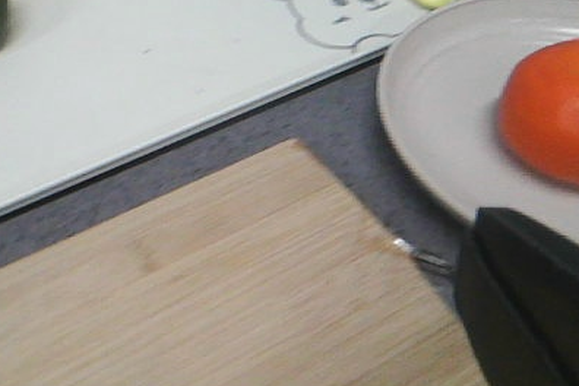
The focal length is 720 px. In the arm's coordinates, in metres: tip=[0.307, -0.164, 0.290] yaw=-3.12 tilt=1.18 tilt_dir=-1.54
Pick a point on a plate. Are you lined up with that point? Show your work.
Plate: pixel (446, 70)
Spot straight below the gripper: below the image
Error right in the image ≈ 0.144 m
Error up in the image ≈ 0.243 m
Image right, in the arm's axes = (cos(yaw), sin(yaw)) = (cos(-3.12), sin(-3.12)) = (-1.000, -0.022)
Image up, in the arm's axes = (-sin(yaw), cos(yaw)) = (0.022, -1.000)
Move = error right × image right + error up × image up = 0.144 × (-1.000, -0.022) + 0.243 × (0.022, -1.000) = (-0.139, -0.246) m
New position = tip + move = (0.307, -0.164) + (-0.139, -0.246) = (0.168, -0.410) m
Length of the move = √((-0.139)² + (-0.246)²) = 0.283 m
Lined up (within 0.02 m)? 0.283 ≥ 0.02, so no
